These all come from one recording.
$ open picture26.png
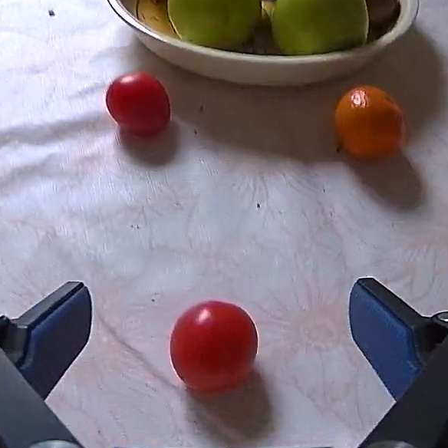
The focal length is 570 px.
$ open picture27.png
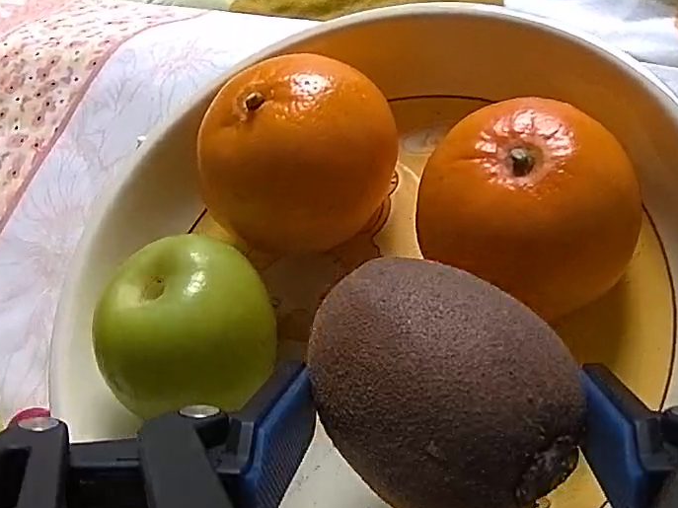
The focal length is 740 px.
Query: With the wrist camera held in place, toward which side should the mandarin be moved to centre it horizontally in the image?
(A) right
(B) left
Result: (B)
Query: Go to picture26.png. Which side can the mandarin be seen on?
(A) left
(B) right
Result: (B)
